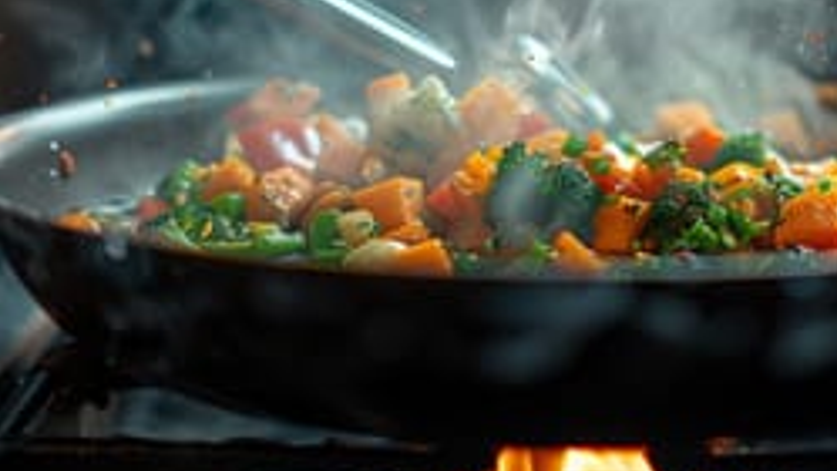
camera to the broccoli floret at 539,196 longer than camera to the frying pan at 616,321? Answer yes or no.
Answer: yes
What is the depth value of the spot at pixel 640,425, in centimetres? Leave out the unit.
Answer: 65.0
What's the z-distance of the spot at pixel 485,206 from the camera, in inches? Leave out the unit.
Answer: 29.7
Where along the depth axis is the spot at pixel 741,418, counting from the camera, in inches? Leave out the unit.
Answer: 25.7
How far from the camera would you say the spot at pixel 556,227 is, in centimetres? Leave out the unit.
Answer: 73.7
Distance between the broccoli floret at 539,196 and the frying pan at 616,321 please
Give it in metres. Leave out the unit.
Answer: 0.109
